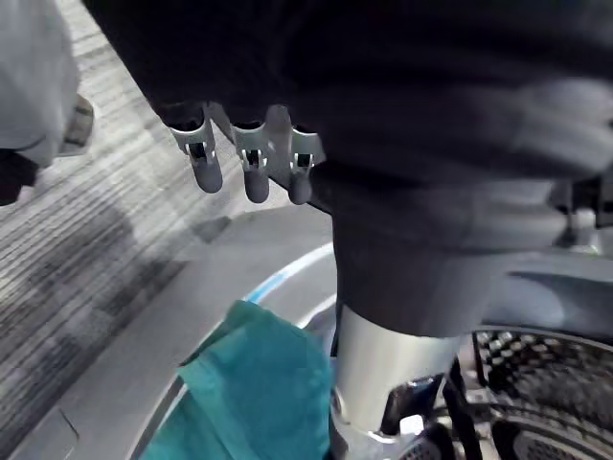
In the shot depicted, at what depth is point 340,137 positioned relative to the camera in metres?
0.074

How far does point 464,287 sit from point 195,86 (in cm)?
9.9

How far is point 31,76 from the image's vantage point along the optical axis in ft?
0.468

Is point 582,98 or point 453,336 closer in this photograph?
point 582,98

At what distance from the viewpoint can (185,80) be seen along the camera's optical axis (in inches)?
3.06

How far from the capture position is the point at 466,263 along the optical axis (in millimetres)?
86

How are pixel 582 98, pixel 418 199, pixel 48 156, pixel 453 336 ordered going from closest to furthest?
pixel 582 98
pixel 418 199
pixel 453 336
pixel 48 156

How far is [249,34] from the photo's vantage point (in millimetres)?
68

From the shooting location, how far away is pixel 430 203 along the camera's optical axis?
7.7cm

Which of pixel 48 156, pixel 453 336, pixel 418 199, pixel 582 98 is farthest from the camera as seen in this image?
pixel 48 156

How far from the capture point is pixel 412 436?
13.4 centimetres

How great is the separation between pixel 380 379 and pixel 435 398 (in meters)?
0.036

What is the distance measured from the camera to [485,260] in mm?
85

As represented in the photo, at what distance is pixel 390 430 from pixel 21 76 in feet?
0.787

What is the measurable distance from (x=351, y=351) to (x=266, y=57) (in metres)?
0.107

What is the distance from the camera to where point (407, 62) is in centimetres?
5.9

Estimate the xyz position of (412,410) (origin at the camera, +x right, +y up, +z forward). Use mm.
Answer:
(42, -73, 124)

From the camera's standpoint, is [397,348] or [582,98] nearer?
[582,98]

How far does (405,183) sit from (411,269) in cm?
2.8

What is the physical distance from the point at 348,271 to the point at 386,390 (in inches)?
2.13

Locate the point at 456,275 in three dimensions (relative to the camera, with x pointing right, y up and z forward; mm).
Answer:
(44, -11, 89)

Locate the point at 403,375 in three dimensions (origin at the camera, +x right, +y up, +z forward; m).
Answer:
(0.035, -0.053, 0.113)
